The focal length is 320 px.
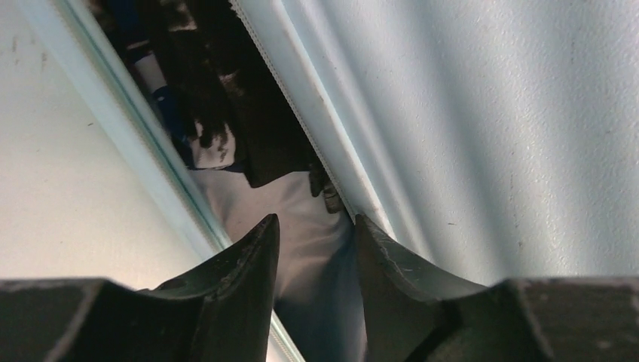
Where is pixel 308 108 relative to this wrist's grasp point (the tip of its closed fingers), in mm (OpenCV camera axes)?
(-4, -53, 4)

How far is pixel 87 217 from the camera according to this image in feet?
0.68

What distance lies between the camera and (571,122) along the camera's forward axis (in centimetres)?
12.3

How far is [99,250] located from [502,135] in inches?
9.61

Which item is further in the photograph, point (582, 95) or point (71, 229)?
point (71, 229)

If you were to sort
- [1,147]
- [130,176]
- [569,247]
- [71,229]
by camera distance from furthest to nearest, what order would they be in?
[130,176]
[71,229]
[1,147]
[569,247]

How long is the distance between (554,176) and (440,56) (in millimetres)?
68

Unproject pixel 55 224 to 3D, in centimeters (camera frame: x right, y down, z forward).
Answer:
(-16.3, 2.6, 19.6)

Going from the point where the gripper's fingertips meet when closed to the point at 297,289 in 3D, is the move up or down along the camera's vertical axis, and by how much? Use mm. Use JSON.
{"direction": "down", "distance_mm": 45}

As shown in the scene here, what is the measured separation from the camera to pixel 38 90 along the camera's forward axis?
190 millimetres

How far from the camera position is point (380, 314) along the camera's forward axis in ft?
0.29

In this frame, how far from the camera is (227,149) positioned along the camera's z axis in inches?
6.33

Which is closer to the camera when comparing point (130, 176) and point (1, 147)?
point (1, 147)

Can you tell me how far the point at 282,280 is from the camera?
19.0cm

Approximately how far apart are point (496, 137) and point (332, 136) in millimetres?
71

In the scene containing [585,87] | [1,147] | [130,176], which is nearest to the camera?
[585,87]

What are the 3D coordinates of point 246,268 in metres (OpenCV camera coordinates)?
(-0.020, 0.023, 0.086)

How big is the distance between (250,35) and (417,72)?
77 millimetres

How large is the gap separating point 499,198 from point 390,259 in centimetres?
8.2

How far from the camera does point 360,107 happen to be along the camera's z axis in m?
0.15

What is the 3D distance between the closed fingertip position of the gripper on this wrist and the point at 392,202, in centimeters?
4.2

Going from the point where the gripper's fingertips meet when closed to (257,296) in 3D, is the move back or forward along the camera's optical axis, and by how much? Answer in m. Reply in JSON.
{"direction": "back", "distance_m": 0.055}

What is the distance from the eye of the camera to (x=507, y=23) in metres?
0.12

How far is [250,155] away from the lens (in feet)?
0.54

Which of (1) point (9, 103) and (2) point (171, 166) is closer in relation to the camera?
(2) point (171, 166)

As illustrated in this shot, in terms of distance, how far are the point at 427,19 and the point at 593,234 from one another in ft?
0.37

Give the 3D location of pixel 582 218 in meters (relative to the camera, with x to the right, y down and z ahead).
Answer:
(0.110, 0.015, 0.136)
